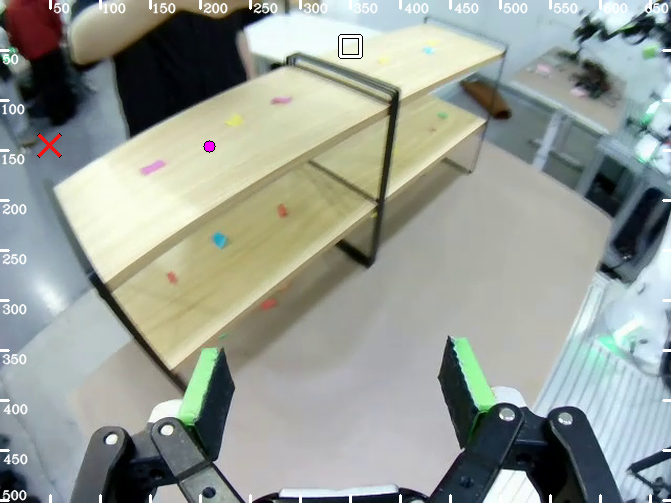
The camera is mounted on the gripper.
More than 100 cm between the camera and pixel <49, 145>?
Yes.
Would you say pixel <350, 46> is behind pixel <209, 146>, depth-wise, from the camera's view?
Yes.
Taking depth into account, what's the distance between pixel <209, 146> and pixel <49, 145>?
Roughly 329.0 cm.
